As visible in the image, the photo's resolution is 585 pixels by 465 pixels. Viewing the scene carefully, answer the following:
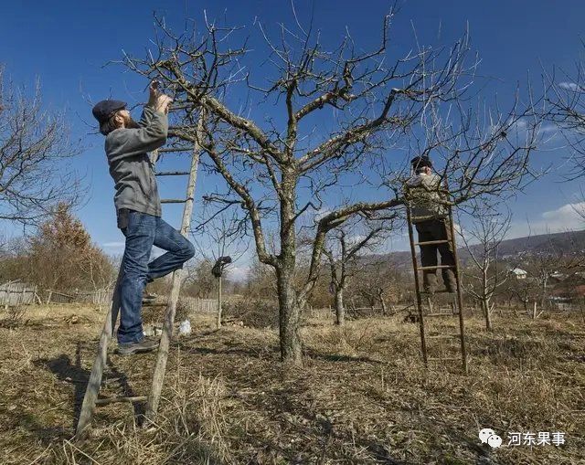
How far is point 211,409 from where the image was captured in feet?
8.36

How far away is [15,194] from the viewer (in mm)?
13148

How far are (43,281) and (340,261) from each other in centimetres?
2136

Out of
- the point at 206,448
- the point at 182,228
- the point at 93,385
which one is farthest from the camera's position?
the point at 182,228

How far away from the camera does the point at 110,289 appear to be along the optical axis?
24578 millimetres

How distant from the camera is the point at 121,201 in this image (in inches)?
113

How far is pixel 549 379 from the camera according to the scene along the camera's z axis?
433cm

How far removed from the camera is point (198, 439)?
2.25 metres

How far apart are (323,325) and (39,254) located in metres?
22.3

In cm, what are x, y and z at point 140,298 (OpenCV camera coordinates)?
(-113, 49, 285)

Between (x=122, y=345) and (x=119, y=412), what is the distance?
48 cm

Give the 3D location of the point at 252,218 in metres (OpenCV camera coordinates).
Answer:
(-0.58, -0.20, 5.61)

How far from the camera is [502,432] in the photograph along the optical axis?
2.67m

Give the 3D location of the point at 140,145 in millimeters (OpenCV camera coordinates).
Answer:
(-1128, -644, 2857)

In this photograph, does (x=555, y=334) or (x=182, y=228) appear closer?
(x=182, y=228)

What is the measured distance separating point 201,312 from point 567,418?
1010 inches

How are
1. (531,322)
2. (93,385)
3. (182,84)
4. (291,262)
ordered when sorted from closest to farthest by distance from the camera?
(93,385), (182,84), (291,262), (531,322)

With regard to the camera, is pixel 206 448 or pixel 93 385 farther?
pixel 93 385

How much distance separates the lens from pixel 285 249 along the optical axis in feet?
17.5

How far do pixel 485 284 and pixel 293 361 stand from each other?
9.94 metres

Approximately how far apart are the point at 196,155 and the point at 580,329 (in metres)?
13.6

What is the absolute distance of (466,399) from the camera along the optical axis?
130 inches

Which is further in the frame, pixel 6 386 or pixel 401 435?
pixel 6 386
